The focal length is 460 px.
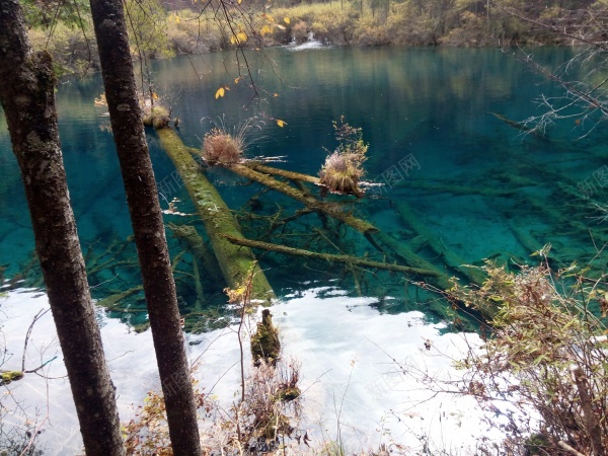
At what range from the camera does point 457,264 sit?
7.51m

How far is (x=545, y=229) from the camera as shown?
8781 millimetres

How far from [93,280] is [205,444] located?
4917 millimetres

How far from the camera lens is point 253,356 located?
525cm

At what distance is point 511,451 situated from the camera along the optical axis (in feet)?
11.5

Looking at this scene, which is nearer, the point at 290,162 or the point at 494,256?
the point at 494,256

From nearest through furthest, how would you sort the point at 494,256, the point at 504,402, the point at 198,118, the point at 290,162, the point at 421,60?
the point at 504,402, the point at 494,256, the point at 290,162, the point at 198,118, the point at 421,60

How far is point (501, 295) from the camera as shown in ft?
12.4

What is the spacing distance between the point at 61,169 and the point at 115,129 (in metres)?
0.39

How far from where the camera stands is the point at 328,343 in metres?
5.76

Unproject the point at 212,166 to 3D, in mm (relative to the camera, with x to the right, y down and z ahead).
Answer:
(-2805, -1875, 14133)

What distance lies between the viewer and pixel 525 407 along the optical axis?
4.07 meters

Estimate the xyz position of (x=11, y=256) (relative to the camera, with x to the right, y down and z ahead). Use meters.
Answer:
(-5.69, 0.56, 9.00)

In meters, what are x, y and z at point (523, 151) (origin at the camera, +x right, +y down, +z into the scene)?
(6.73, -2.35, 14.16)

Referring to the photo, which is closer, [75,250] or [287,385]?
[75,250]

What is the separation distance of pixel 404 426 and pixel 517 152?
1198 cm

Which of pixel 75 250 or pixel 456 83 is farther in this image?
pixel 456 83

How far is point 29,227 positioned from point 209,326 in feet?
22.8

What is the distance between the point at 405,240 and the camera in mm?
8703

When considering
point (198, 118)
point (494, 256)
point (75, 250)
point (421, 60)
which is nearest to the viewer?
point (75, 250)

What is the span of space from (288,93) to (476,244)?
60.7ft

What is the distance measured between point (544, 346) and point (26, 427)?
467cm

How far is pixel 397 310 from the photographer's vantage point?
645 centimetres
